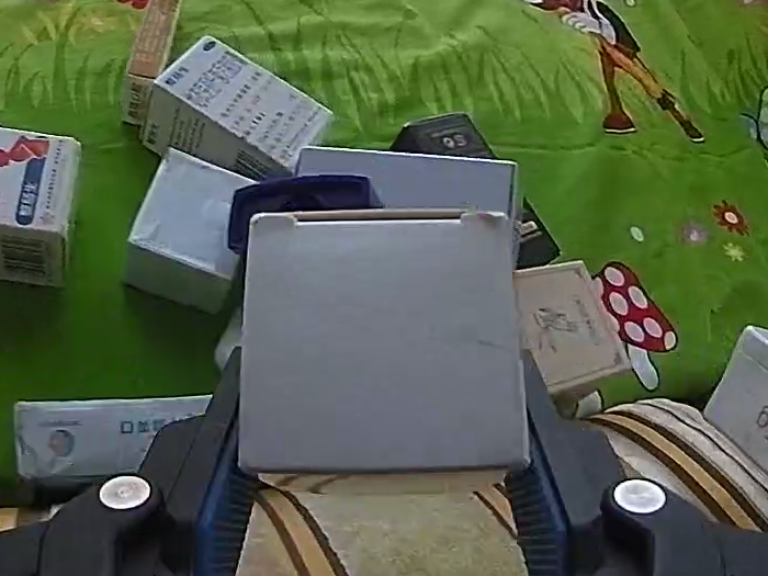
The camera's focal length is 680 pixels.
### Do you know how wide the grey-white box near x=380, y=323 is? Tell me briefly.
About 3.9 cm across.

